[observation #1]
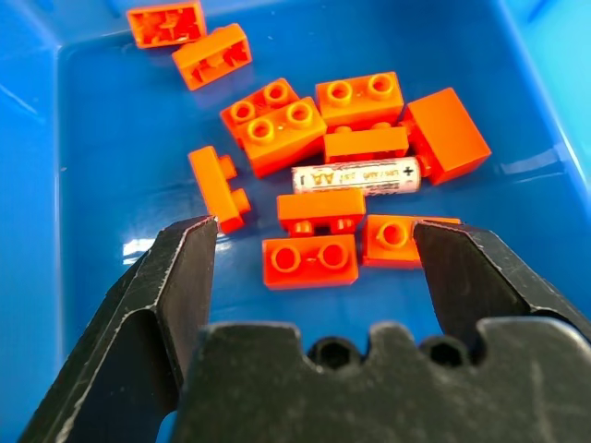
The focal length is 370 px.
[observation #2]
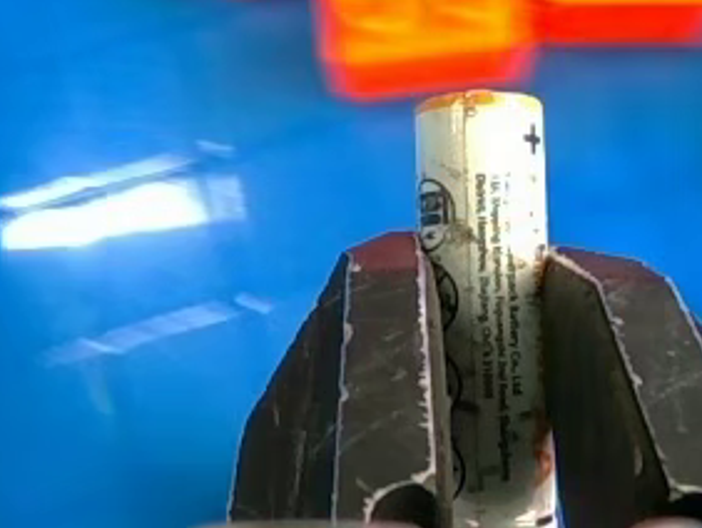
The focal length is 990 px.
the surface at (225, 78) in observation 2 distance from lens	17.0 cm
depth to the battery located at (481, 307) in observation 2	10.7 cm
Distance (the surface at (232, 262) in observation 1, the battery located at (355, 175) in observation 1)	5.6 cm
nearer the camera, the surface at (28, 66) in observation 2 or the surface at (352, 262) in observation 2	The surface at (352, 262) in observation 2
